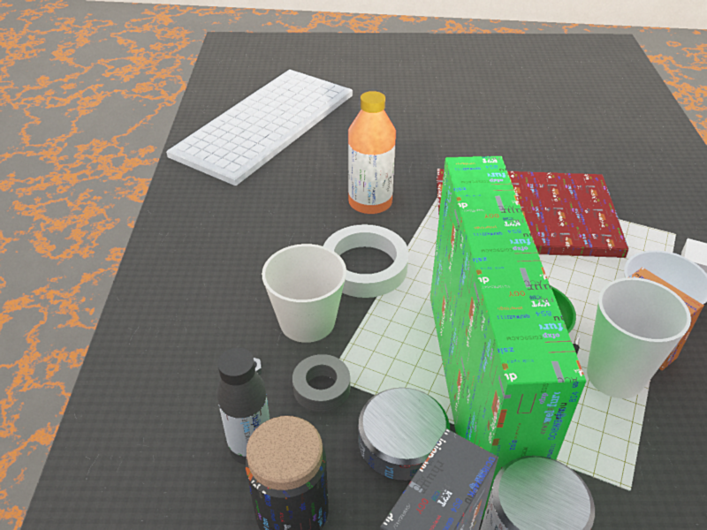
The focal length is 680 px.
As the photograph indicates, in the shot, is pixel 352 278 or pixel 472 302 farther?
pixel 352 278

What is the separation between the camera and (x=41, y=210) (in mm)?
2155

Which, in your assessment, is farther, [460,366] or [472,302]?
[460,366]

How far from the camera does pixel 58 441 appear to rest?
66.0cm

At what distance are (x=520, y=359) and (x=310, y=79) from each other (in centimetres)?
79.2

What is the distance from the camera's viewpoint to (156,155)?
238.3 centimetres

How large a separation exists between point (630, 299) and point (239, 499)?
42.8 cm

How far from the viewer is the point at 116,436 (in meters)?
0.664

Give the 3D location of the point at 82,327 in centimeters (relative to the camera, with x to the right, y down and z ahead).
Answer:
(-71.2, 16.4, 179.7)

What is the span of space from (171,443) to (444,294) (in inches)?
12.09

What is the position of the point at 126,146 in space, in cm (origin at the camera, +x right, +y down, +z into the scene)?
(-80.4, -42.1, 242.3)

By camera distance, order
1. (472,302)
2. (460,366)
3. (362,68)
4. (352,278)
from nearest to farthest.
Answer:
1. (472,302)
2. (460,366)
3. (352,278)
4. (362,68)

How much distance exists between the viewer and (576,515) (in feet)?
1.609

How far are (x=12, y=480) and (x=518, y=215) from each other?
134.0 cm

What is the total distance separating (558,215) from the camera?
889 mm

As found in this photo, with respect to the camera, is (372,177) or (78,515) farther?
(372,177)

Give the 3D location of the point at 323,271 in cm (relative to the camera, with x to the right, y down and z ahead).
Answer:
(-3.3, 0.7, 76.3)

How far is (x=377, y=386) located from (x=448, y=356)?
0.080 metres

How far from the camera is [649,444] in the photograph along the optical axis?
659 millimetres

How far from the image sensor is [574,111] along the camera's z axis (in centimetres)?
111.1

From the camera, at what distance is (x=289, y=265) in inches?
29.88

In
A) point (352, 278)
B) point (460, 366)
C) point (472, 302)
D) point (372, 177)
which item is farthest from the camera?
point (372, 177)

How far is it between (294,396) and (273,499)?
6.91 inches
